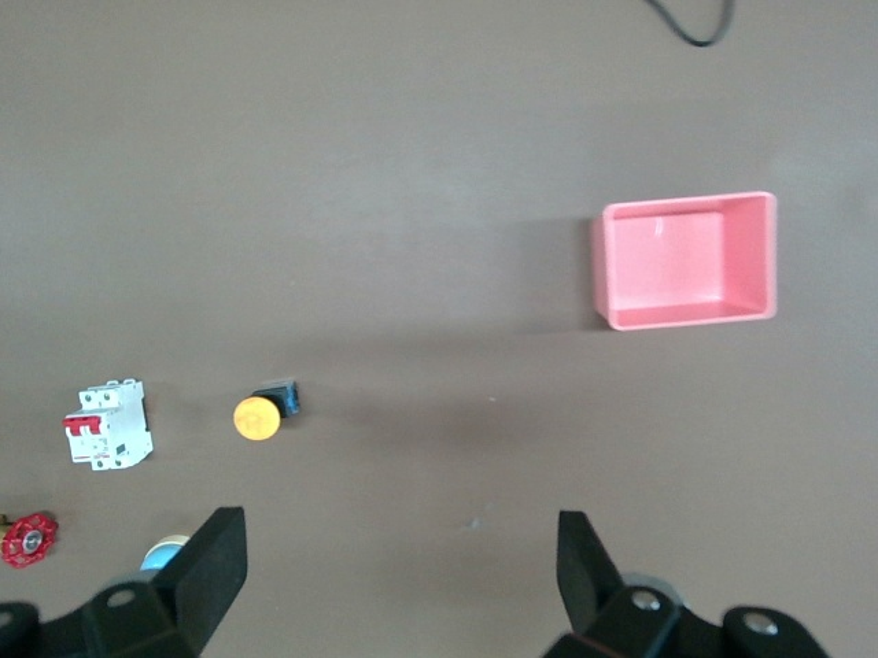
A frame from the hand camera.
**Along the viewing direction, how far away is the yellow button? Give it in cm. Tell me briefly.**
Approximately 46.3 cm.

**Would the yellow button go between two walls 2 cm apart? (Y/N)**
N.

